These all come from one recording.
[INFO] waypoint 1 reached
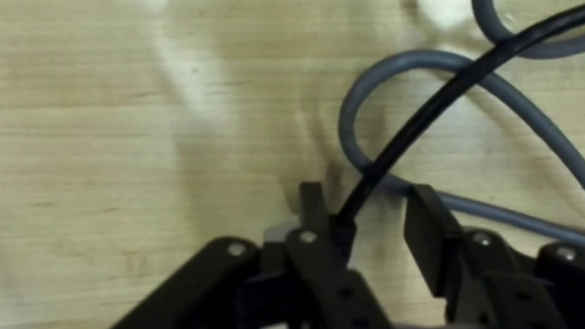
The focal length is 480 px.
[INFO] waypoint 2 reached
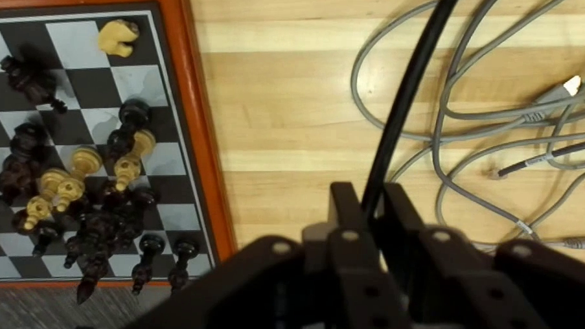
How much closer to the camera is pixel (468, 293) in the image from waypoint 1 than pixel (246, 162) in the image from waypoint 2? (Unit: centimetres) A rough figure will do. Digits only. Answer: 35
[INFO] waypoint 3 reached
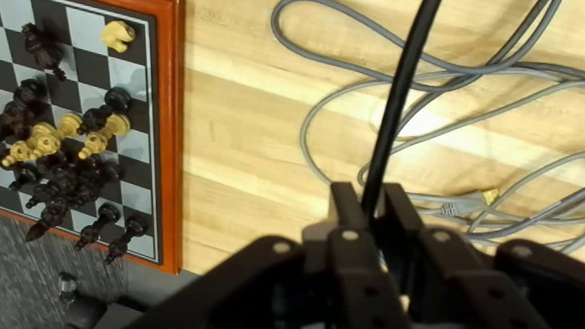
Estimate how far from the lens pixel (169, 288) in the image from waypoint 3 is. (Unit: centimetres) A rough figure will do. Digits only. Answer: 211
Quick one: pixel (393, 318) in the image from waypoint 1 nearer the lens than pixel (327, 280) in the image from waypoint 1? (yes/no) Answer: no
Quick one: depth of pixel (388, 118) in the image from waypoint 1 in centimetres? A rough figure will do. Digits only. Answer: 17
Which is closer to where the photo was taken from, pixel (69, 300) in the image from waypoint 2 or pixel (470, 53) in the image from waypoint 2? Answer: pixel (470, 53) in the image from waypoint 2
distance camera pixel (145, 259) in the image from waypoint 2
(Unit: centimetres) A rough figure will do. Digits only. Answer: 49
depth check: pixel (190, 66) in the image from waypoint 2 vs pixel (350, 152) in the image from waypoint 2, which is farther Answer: pixel (350, 152) in the image from waypoint 2
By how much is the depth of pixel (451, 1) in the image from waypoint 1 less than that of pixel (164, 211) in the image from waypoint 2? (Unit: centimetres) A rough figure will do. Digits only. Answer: 32
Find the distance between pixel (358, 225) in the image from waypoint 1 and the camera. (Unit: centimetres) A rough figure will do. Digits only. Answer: 18
